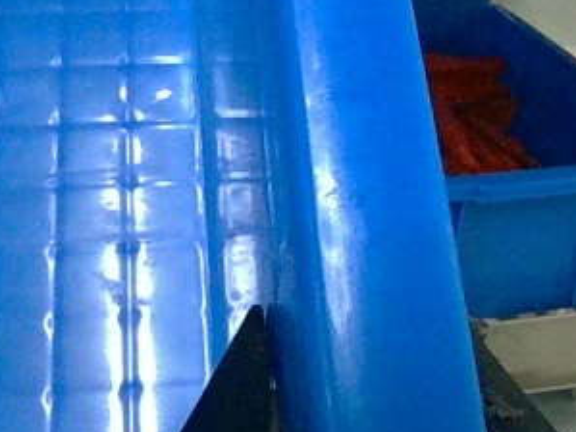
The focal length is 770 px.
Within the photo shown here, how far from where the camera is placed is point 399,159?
8.0cm

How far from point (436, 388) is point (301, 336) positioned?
0.01 meters

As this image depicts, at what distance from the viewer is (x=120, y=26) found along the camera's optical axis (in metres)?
0.25

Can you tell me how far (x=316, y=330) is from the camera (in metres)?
0.07

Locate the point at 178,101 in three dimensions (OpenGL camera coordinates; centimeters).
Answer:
(-3.5, 3.7, -24.3)

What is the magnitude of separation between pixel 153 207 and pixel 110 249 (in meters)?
0.02

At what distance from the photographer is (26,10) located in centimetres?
24.8

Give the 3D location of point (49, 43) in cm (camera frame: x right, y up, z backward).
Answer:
(-7.8, 5.6, -24.6)

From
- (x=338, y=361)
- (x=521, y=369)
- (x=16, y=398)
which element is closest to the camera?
(x=338, y=361)

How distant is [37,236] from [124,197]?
1.09 inches

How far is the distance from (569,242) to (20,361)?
2.208ft

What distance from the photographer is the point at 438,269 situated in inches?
3.06

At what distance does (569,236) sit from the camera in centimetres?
78.2

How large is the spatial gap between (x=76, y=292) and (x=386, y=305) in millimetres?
165

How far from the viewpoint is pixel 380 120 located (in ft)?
0.27

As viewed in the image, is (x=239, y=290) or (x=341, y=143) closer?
(x=341, y=143)

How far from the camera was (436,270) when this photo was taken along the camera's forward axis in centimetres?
7.7

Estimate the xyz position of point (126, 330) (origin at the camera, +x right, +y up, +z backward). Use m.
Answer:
(-0.046, -0.032, -0.221)

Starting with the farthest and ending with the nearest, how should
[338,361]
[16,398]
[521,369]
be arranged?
[521,369] > [16,398] > [338,361]

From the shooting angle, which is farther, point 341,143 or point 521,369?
point 521,369

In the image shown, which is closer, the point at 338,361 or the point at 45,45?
the point at 338,361

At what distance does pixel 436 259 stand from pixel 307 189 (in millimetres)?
15

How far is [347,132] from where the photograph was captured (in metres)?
0.08
